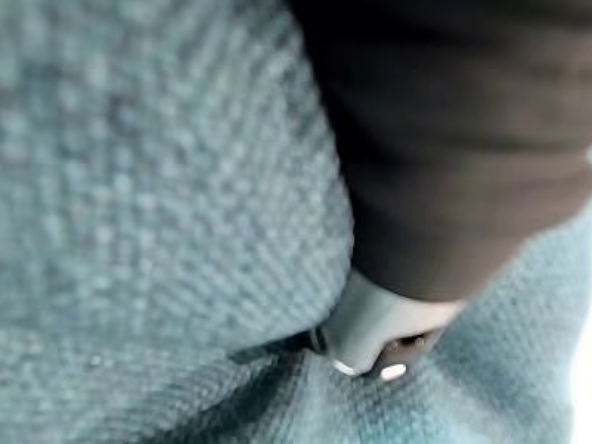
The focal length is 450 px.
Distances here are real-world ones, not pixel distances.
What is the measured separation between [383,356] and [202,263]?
0.155ft

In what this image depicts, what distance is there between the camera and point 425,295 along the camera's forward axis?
7.9 cm

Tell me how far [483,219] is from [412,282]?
1.6cm

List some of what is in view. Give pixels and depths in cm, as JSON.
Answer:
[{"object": "blue cushion", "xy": [42, 176], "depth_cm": 4.5}]

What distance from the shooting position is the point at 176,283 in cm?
5.9

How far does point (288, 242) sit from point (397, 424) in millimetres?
55

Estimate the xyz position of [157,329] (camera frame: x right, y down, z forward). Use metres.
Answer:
(-0.020, 0.015, 0.062)

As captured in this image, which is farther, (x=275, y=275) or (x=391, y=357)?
(x=391, y=357)

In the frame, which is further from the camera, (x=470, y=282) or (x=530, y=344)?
(x=530, y=344)

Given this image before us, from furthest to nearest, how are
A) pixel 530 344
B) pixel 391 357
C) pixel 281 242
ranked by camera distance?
pixel 530 344 > pixel 391 357 > pixel 281 242

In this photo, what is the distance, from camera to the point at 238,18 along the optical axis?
5.3cm

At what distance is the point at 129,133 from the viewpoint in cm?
4.8

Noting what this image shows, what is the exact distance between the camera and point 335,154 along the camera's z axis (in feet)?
0.228

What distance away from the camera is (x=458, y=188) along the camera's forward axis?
0.213ft

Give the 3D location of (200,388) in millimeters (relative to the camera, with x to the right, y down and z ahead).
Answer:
(-17, 29, 76)

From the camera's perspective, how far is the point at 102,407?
0.063m

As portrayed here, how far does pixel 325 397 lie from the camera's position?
3.55 inches

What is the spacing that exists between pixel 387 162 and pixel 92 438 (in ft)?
0.194
